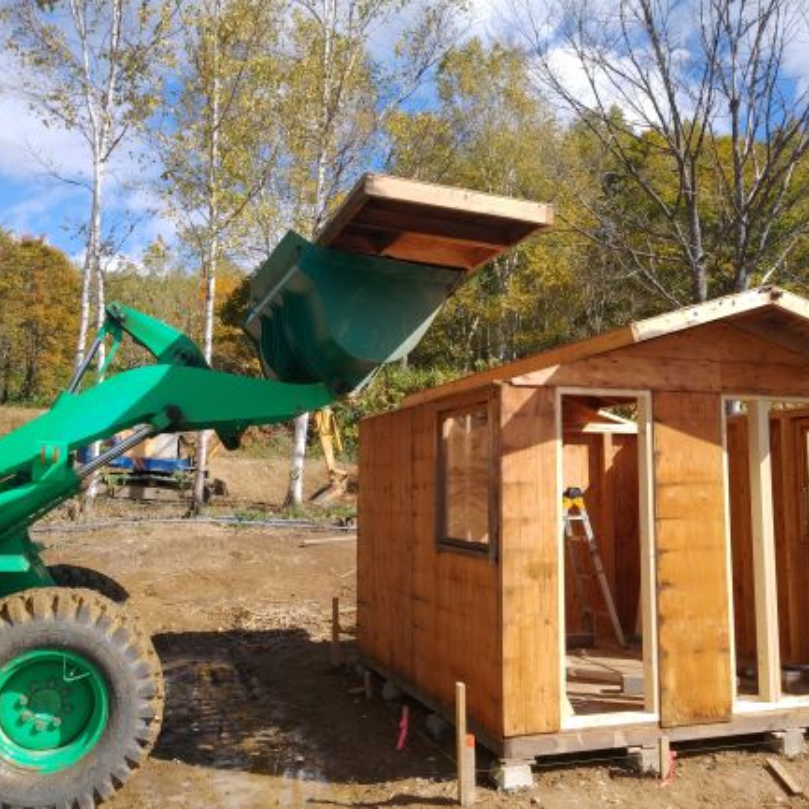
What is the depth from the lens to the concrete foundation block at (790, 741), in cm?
578.1
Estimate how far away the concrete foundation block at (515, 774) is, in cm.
508.2
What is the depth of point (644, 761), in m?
5.395
